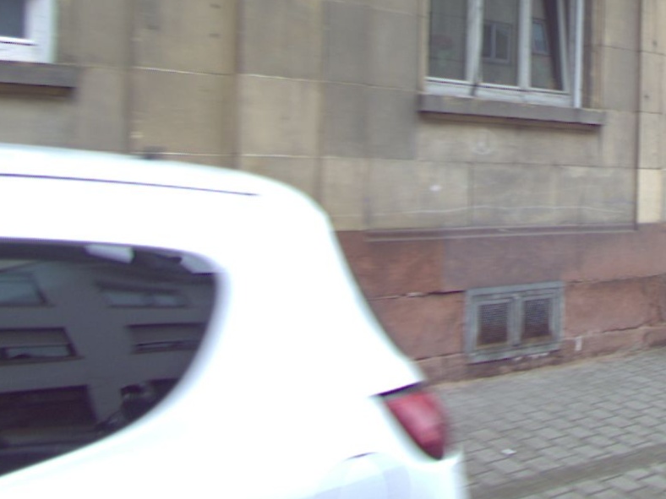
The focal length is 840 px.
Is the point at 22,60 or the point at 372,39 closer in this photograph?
the point at 22,60

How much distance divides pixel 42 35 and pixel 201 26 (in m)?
0.79

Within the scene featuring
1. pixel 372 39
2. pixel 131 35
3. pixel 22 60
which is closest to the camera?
pixel 22 60

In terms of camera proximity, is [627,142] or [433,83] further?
[627,142]

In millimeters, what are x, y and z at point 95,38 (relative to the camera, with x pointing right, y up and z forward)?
(-1198, 1066, 4636)

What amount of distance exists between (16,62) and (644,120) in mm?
4328

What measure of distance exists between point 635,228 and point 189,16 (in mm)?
3614

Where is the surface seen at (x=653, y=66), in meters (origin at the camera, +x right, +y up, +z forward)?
(2.52, 1.39, 6.23)

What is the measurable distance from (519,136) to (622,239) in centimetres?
126

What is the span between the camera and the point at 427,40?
5.31 metres

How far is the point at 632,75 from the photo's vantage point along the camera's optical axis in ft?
20.2

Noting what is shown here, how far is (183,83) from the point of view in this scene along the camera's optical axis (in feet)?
15.7

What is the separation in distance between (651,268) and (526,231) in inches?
52.6

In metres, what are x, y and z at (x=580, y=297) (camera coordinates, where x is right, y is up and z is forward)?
(1.82, -0.36, 6.03)

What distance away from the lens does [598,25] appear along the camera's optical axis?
6.01 m

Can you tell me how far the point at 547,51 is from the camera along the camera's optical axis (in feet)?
20.7

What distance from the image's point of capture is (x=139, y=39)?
4.69 metres

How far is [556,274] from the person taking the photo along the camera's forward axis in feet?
19.2

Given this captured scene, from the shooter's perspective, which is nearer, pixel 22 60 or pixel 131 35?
pixel 22 60

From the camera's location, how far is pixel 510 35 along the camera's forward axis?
6.13 meters

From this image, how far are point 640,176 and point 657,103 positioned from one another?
1.96ft

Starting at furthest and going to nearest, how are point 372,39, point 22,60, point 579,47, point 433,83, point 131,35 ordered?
point 579,47 > point 433,83 > point 372,39 > point 131,35 > point 22,60

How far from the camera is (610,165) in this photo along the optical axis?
612 cm
